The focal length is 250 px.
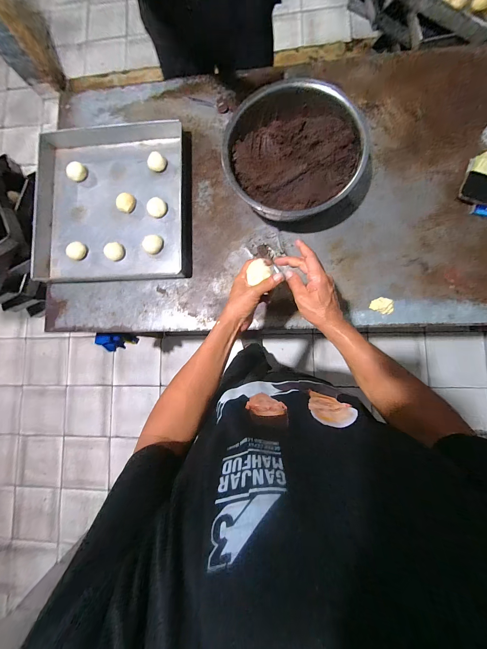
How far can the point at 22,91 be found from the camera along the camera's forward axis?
1.734 m

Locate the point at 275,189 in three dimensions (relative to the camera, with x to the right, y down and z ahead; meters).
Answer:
(0.079, -0.339, 0.615)

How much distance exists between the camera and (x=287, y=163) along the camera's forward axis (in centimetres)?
61.5

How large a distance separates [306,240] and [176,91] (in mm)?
659

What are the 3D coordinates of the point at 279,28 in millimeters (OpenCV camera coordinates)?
(269, -2221, 1836)

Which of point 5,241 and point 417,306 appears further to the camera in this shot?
point 5,241

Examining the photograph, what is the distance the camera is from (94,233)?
0.760 m

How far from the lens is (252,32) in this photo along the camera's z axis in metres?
0.731

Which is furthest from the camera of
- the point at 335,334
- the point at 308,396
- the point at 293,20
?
the point at 293,20

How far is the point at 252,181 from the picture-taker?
632 mm

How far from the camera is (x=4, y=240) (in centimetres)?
82.8

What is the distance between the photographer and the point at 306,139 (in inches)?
24.59

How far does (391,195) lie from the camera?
2.189 ft

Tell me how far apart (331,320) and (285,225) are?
0.409 metres

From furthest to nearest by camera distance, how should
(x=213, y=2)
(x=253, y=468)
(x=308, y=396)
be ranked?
(x=213, y=2) → (x=308, y=396) → (x=253, y=468)

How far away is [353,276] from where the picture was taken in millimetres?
657

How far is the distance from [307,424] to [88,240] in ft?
2.685

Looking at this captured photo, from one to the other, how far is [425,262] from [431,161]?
292 millimetres

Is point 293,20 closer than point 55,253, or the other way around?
point 55,253

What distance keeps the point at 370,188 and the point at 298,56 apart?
1.670m

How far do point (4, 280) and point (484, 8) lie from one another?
2.240 metres

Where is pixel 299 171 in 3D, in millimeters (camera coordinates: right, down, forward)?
(138, -380, 608)
